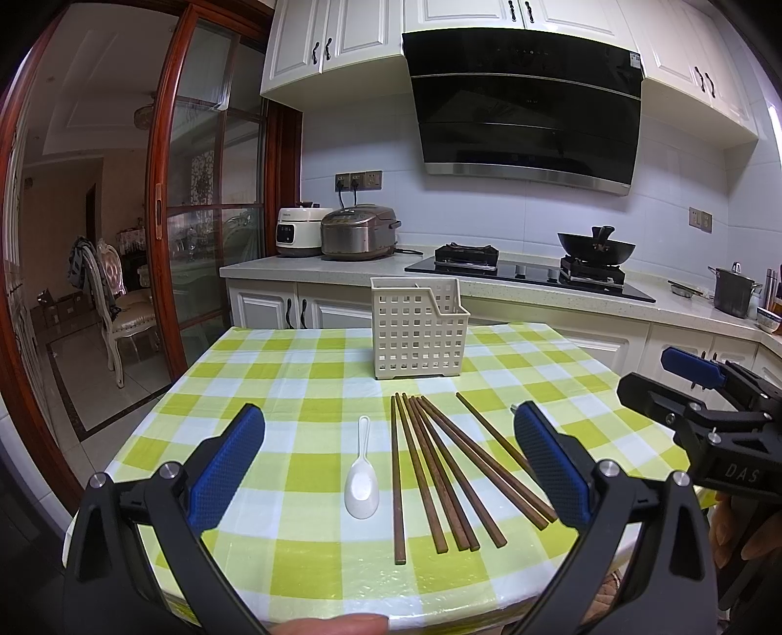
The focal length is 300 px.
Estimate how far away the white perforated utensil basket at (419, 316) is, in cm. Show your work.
Real span: about 14.4 cm
Opposite edges: (372, 328), (467, 326)
Span in the image = sqrt((467 - 372)^2 + (328 - 326)^2) = 95 px
Distance from the camera = focal length * real span / span in the image = 300 * 14.4 / 95 = 45.5 cm
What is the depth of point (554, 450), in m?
0.079
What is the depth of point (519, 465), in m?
0.285
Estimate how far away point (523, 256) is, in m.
1.212
